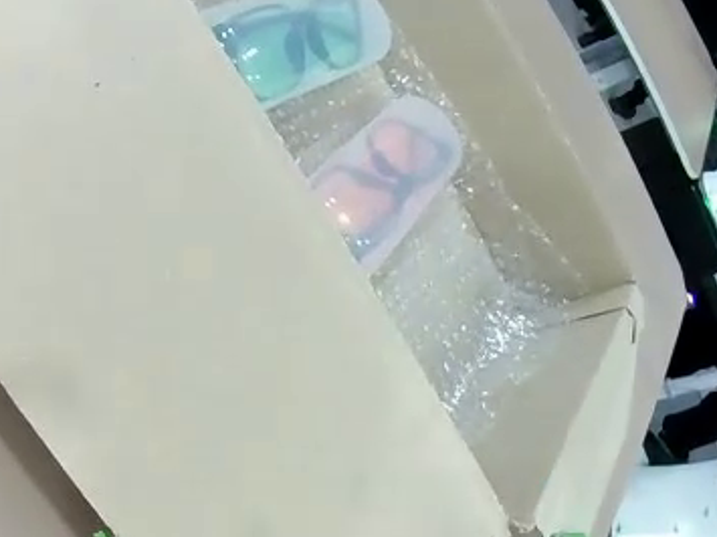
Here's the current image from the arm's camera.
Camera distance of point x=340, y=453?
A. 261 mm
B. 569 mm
A
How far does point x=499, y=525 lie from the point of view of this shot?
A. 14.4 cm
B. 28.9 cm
B
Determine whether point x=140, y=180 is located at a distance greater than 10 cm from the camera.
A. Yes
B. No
A
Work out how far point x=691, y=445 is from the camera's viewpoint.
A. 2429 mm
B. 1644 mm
A
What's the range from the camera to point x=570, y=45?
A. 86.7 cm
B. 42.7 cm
A
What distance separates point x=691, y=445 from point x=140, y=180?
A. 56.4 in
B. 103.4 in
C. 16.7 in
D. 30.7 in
B
